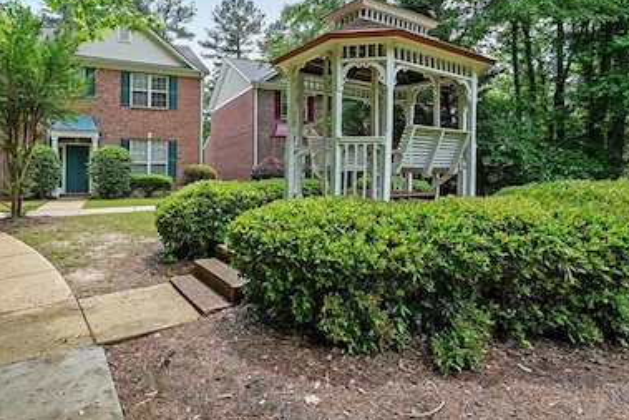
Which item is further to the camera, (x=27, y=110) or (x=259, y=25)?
(x=259, y=25)

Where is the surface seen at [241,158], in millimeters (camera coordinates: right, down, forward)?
(-3479, -2492, 18644)

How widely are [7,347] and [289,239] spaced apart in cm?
228

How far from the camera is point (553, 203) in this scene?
4338 millimetres

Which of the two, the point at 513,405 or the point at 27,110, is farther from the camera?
the point at 27,110

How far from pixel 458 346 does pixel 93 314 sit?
305cm

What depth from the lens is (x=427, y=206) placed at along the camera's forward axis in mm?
3828

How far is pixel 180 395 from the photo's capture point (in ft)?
8.36

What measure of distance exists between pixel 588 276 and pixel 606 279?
0.37 feet

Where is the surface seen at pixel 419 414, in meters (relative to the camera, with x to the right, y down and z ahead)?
(0.58, 1.15, 2.51)

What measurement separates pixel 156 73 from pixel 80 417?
15822mm

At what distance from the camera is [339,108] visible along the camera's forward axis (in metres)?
5.21

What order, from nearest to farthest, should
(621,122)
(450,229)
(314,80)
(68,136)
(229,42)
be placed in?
(450,229)
(314,80)
(621,122)
(68,136)
(229,42)

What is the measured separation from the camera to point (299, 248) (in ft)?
9.93

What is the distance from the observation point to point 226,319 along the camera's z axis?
11.6 ft

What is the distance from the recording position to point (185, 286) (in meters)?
4.30

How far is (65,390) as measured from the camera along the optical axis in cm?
254

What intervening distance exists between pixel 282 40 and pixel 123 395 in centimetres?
1203

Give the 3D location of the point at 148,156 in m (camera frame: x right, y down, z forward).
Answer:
(-6.72, -2.20, 15.84)

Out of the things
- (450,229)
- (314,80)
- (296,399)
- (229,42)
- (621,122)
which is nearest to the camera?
(296,399)

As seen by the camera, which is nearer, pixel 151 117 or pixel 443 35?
pixel 443 35

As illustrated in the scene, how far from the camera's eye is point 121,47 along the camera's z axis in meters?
15.0

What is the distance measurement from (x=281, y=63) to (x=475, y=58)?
282cm
